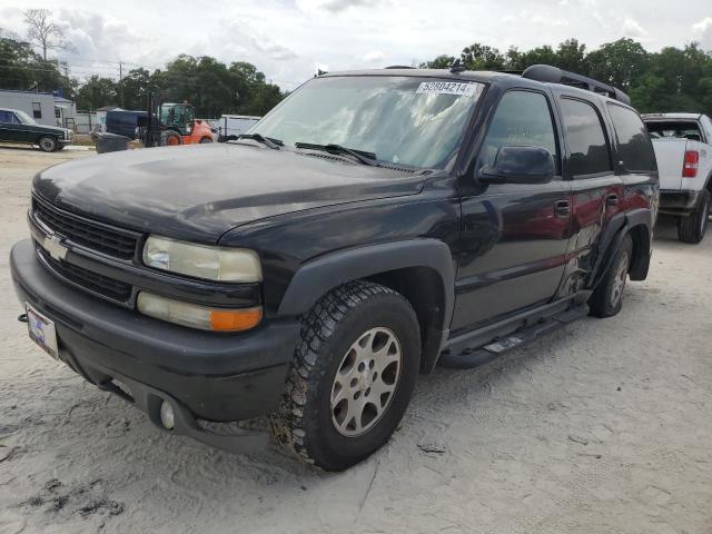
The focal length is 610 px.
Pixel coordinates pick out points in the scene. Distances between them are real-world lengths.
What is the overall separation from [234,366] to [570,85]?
381 centimetres

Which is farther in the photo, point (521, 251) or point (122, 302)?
point (521, 251)

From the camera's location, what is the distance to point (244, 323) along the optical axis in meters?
2.12

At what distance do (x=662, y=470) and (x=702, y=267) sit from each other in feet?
18.5

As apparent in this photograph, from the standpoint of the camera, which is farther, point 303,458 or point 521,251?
point 521,251

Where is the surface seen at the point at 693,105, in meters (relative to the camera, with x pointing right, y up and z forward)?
(29.36, 14.07, 52.84)

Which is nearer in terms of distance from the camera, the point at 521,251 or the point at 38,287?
the point at 38,287

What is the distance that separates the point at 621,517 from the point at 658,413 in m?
1.18

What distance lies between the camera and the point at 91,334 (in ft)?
7.35

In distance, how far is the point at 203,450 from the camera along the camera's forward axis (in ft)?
9.23

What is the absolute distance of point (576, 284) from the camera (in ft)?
14.4

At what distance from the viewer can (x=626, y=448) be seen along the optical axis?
304 centimetres

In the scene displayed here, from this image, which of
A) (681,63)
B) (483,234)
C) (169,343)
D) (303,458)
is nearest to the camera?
(169,343)

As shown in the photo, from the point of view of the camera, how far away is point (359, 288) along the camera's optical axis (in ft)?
8.32

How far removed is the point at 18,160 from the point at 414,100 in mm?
18683

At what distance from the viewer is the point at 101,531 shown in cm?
222

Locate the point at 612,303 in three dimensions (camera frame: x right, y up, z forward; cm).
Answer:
(218, -31, 516)

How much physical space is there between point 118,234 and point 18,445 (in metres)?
1.20

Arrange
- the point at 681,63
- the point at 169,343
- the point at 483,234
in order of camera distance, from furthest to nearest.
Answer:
the point at 681,63
the point at 483,234
the point at 169,343

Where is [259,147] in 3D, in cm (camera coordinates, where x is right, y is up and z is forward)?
(-55, 69, 350)

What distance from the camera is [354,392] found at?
2.59 metres

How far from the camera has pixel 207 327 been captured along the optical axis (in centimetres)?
212

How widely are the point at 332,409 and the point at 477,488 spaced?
2.43ft
